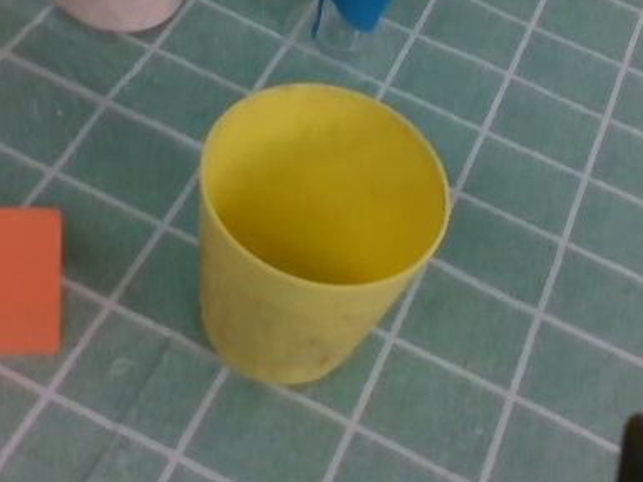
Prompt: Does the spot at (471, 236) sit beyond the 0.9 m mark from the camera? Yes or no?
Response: no

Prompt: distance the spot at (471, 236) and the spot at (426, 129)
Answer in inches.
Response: 2.3 in

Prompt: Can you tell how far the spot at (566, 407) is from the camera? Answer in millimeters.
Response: 387 mm

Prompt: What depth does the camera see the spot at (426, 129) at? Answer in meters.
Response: 0.453 m

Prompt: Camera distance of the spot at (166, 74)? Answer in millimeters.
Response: 436 mm

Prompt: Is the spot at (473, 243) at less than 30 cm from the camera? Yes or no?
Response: no

